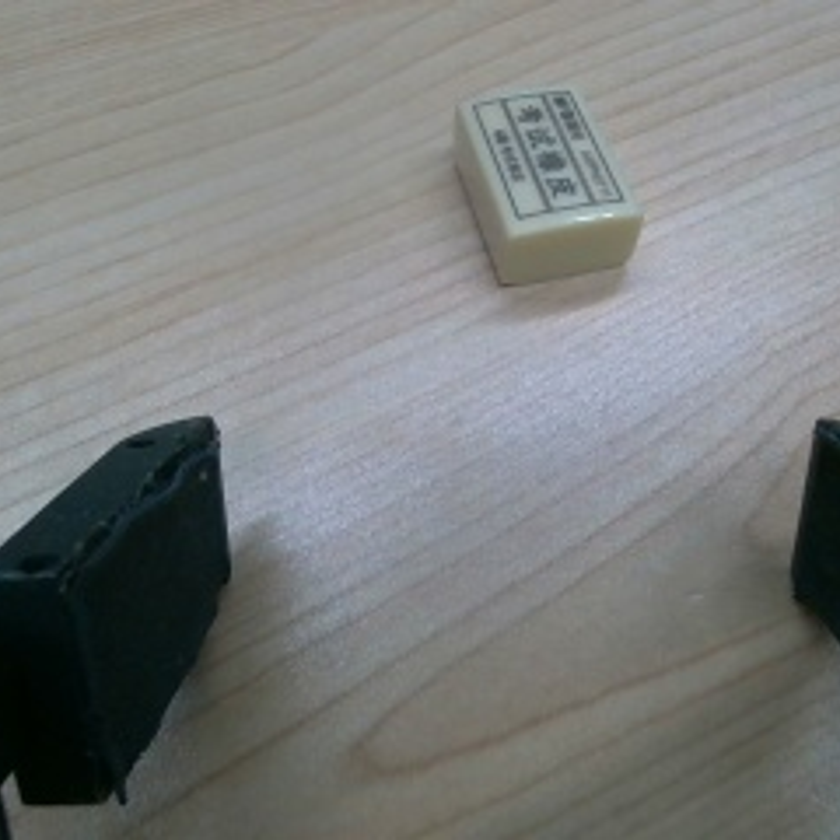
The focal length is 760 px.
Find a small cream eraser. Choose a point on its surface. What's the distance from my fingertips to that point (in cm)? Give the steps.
Where the fingertips would meet: at (502, 471), depth ≈ 11.4 cm
Small cream eraser: at (558, 215), depth ≈ 11.8 cm
Forward = object depth − fingertip depth = 11.8 − 11.4 = 0.4 cm
Right of the fingertips ≈ 0.9 cm
Down from the fingertips ≈ -3.9 cm
Straight-line distance = √(forward² + right² + down²) = √(0.4² + 0.9² + (-3.9)²) = 4.0 cm
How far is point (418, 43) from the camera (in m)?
0.158
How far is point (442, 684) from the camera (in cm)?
9.7
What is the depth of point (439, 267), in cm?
12.9
